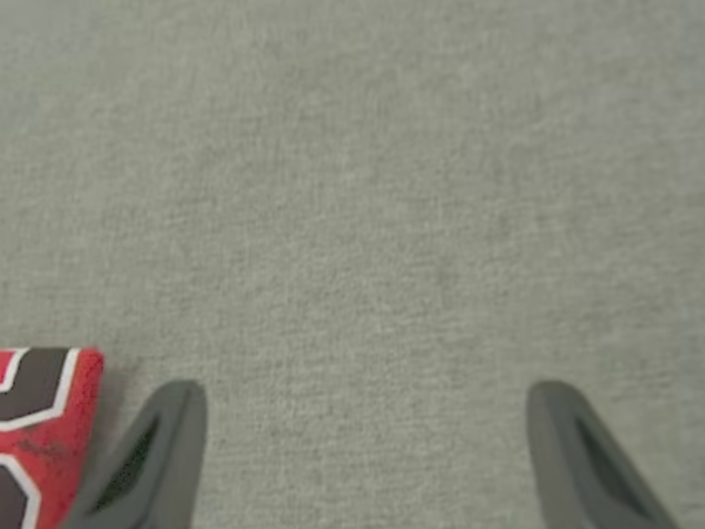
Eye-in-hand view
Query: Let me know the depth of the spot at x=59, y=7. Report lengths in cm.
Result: 36.9
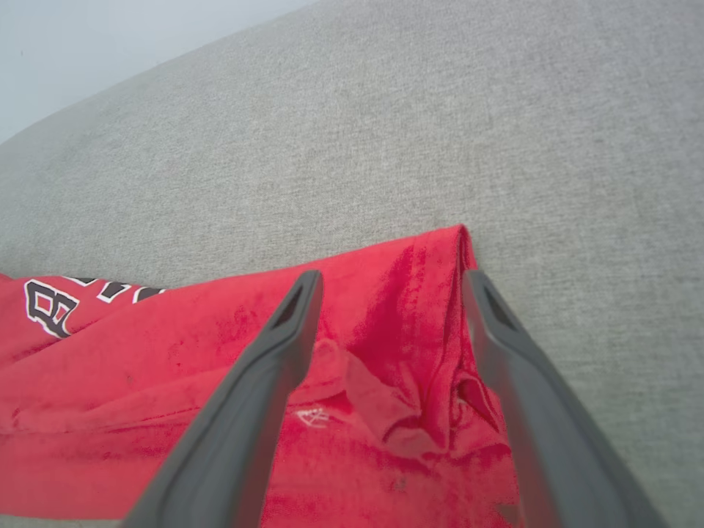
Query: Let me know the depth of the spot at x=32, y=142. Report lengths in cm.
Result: 48.4
